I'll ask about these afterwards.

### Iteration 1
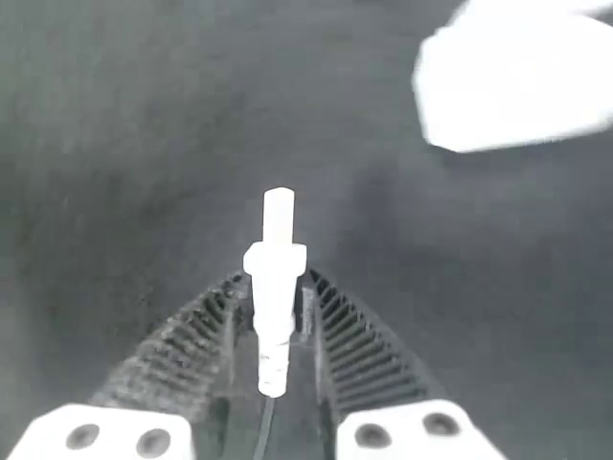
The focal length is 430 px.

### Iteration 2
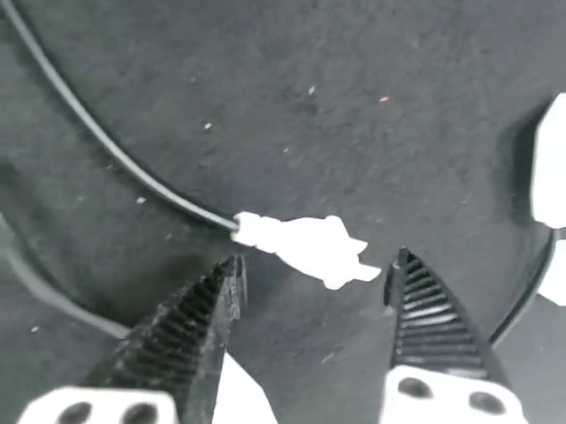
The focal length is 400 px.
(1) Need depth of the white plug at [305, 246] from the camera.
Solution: 150 millimetres.
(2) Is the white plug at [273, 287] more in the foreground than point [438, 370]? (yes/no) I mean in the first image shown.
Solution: Yes.
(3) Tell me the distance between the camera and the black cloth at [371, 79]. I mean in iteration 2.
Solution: 131 millimetres.
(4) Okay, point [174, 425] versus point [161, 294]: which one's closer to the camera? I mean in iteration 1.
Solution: Point [174, 425].
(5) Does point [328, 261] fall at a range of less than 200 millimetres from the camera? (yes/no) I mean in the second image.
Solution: Yes.
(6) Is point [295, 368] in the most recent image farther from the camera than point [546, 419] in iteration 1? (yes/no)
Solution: Yes.
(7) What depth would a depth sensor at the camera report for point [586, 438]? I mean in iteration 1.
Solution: 155 millimetres.
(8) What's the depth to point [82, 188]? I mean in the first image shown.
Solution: 162 millimetres.
